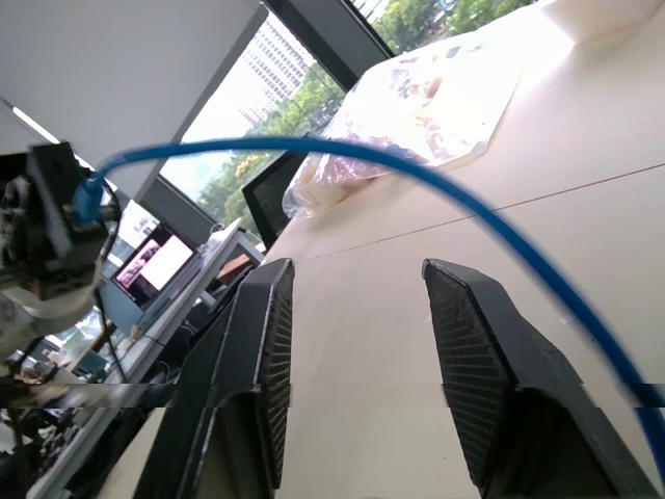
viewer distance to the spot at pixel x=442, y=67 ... 48.4 centimetres
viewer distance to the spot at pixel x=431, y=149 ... 42.6 centimetres
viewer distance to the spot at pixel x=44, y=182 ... 18.2 centimetres
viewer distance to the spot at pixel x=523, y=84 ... 38.8 centimetres
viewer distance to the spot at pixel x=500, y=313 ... 7.0 centimetres
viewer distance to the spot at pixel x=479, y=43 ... 46.5 centimetres
